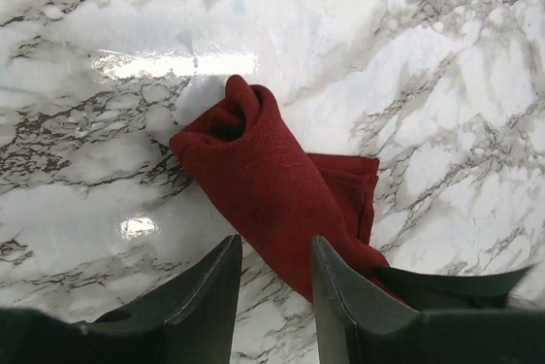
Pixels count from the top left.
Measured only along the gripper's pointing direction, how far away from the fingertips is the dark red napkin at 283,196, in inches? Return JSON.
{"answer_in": 2}
